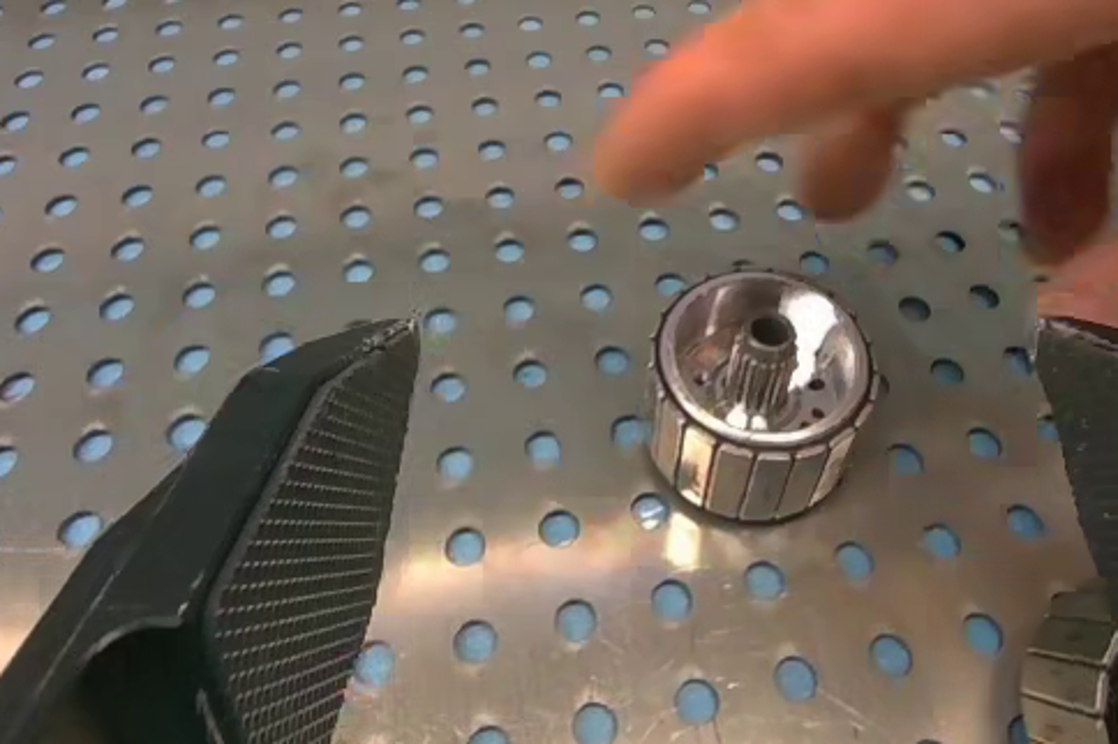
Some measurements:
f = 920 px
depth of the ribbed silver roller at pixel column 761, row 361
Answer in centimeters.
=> 15.5 centimeters.
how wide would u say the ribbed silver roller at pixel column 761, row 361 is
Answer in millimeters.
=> Maybe 37 millimeters.
